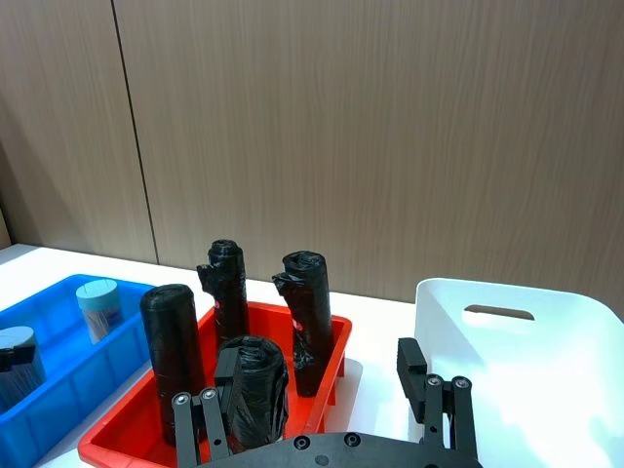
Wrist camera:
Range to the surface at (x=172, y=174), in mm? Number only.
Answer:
675
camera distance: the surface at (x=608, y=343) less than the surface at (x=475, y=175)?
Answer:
Yes.
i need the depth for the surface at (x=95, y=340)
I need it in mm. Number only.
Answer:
509
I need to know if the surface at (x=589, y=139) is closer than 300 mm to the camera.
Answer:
No.
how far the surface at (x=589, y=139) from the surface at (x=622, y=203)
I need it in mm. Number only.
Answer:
94
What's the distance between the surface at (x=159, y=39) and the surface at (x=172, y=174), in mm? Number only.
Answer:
214
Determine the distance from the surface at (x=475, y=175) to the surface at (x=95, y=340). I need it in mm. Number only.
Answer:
560
